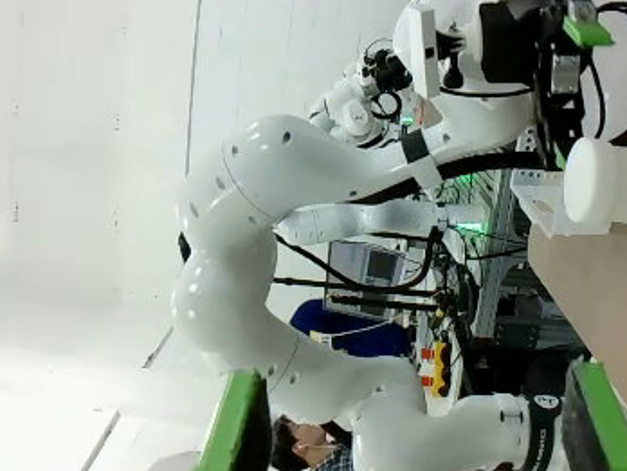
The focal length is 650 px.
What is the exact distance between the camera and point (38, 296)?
4.550m

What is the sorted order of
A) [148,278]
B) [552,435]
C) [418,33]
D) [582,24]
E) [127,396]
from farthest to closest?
[148,278]
[127,396]
[552,435]
[418,33]
[582,24]

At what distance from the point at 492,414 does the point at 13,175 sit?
13.777 ft

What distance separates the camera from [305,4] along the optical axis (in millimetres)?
3934

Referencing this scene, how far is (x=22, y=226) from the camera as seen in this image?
4.392 meters

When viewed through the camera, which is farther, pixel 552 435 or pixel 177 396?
pixel 177 396

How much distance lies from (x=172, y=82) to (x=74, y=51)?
70.9cm

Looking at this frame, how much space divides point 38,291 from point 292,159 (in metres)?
4.426

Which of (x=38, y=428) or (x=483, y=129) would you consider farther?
(x=38, y=428)

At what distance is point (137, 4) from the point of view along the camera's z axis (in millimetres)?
3915

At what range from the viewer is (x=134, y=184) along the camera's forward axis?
4.303m

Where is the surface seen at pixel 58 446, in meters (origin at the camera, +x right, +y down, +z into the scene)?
(-1.377, 1.114, 3.179)

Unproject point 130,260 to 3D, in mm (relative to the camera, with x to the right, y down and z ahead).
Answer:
(-1291, 181, 4475)

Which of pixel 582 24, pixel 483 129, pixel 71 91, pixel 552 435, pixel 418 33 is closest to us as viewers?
pixel 582 24

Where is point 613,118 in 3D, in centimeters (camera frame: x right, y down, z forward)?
(32.1, -12.6, 64.1)

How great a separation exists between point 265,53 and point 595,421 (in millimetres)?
4118

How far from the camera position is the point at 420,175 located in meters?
0.647

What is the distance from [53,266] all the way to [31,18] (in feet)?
5.674

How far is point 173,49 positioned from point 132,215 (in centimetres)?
115.5

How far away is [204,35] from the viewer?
3989 millimetres

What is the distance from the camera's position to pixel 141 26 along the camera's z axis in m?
3.962

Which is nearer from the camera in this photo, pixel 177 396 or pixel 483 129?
pixel 483 129

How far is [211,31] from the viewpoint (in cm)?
398.0
